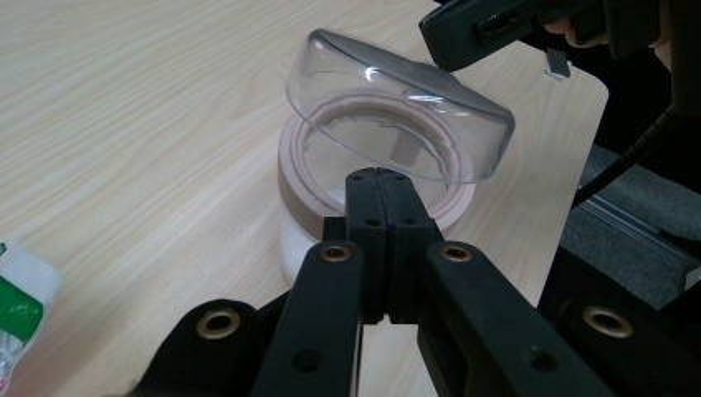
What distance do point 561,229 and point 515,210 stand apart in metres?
0.03

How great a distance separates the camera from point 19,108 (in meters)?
0.24

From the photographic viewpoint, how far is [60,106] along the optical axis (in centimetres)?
25.1

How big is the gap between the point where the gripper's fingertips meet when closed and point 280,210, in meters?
0.13

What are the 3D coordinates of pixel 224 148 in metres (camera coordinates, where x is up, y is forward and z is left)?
(0.036, 0.251, 0.089)

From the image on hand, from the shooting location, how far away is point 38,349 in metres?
0.17

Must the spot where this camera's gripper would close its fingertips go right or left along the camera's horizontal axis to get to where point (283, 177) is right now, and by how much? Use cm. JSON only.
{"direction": "left", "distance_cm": 2.7}

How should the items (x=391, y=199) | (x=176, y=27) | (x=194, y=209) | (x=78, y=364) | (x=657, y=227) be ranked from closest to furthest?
(x=391, y=199) < (x=78, y=364) < (x=194, y=209) < (x=176, y=27) < (x=657, y=227)

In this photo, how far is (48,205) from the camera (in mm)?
207

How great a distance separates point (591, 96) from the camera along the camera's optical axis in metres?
0.36

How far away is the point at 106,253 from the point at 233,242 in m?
0.07

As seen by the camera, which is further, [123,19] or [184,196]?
[123,19]

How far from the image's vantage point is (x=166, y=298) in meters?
0.19

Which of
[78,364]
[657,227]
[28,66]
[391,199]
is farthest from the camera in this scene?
[657,227]

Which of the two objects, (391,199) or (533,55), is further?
(533,55)

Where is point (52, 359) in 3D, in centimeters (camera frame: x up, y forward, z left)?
(-7.5, 16.5, 13.9)

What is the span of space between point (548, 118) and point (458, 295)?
0.32 metres

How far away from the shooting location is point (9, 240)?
19.3 cm

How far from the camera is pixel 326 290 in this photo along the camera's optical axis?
65 millimetres

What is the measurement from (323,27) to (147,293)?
11.38 inches

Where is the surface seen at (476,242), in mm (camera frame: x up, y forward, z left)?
(-29, 237, -84)

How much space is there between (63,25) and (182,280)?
0.871 feet

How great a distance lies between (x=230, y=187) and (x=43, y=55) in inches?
7.74

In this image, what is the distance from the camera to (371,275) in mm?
85

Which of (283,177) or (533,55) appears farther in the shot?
(533,55)

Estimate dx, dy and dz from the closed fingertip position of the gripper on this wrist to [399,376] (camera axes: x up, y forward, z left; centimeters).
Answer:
(-9.6, 7.7, -2.0)

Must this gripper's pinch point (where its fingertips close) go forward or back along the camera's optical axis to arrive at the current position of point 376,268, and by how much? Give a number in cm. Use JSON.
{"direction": "back", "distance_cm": 2.3}
